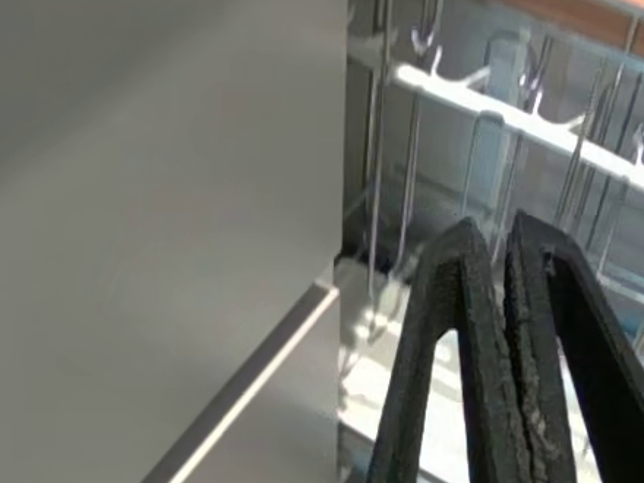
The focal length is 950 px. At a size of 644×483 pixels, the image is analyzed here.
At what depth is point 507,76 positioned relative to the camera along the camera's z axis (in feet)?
1.90

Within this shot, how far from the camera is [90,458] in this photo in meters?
0.41

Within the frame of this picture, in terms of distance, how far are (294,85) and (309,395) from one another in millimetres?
252

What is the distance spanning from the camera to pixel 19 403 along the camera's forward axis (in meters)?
0.36

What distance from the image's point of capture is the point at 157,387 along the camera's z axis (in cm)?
43.8

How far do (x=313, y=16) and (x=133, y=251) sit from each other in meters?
0.13

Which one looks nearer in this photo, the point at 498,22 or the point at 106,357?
the point at 106,357

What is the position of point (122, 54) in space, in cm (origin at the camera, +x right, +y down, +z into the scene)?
(-6.5, -6.1, 32.6)

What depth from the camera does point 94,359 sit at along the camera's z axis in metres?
0.39

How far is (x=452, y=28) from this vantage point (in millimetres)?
587

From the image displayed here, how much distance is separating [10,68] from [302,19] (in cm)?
15.9

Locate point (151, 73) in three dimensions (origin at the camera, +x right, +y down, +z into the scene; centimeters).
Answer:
(-5.9, -5.8, 34.4)

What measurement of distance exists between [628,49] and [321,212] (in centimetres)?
20.2

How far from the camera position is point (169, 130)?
1.201ft

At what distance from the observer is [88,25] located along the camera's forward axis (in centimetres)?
30.7

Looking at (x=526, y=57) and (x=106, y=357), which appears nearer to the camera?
(x=106, y=357)

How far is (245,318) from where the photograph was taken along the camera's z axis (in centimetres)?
48.7

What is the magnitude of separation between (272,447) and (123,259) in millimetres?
257

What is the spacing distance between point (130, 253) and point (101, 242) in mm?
21

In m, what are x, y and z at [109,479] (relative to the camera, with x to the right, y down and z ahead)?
(-0.094, 0.107, 0.431)
